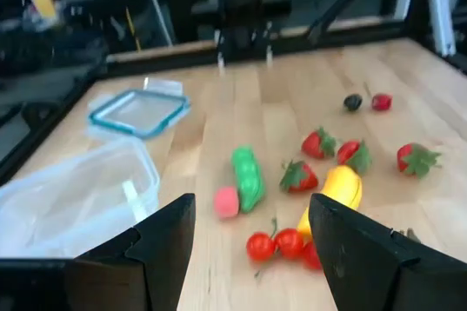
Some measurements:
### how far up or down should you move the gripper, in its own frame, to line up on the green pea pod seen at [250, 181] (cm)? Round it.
down: 7

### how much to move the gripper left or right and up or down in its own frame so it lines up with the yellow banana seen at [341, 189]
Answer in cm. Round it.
right: 10, down: 6

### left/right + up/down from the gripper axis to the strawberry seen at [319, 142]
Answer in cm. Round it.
right: 10, down: 4

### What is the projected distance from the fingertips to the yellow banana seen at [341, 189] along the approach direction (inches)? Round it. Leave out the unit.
6

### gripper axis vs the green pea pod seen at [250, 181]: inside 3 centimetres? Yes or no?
no

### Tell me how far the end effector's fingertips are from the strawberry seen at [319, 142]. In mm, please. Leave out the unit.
248

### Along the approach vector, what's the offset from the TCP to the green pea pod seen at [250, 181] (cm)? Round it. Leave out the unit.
18

